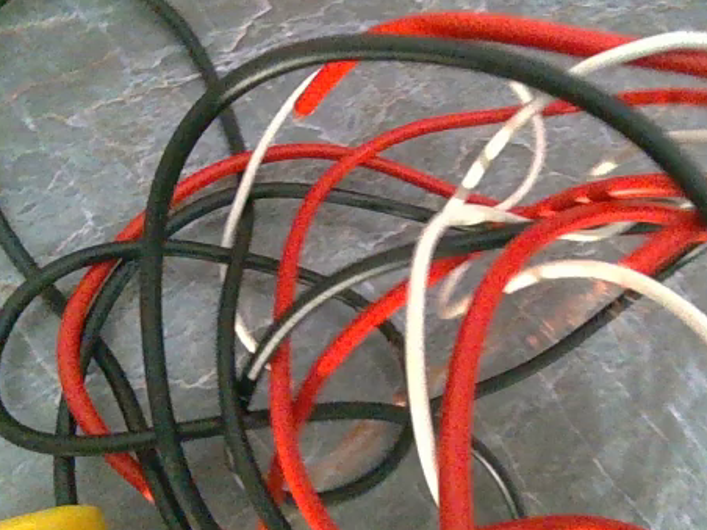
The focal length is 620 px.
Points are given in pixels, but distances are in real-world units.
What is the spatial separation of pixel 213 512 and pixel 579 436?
84mm

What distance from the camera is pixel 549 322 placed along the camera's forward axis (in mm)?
146

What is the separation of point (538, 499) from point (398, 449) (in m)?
0.04

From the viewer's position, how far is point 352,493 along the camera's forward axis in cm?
12.0

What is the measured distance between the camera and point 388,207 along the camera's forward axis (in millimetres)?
138

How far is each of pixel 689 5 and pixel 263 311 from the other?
0.537 ft

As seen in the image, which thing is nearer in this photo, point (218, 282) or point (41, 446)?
point (41, 446)

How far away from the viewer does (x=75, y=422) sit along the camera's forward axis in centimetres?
11.0

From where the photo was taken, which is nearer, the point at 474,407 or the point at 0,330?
the point at 0,330

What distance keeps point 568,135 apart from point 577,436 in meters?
0.08

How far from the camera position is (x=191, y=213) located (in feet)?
0.42

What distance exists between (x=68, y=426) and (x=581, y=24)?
163 millimetres

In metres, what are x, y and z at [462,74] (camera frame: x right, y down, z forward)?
(0.028, -0.049, 0.159)

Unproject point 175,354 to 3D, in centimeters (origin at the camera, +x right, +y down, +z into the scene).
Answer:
(-3.5, 1.8, 12.3)

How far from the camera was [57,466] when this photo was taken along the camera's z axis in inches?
4.22

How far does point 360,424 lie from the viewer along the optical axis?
127 millimetres

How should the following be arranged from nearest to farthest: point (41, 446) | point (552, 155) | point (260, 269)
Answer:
point (41, 446)
point (260, 269)
point (552, 155)

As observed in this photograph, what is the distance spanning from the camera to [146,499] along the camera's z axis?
11.4cm

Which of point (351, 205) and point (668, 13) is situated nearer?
point (351, 205)

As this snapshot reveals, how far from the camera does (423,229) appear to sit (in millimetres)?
144

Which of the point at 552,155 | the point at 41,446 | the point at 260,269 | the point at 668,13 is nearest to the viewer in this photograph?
the point at 41,446

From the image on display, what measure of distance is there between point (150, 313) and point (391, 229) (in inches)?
2.55

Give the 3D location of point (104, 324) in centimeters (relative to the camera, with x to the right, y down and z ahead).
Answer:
(-4.8, 1.2, 12.1)
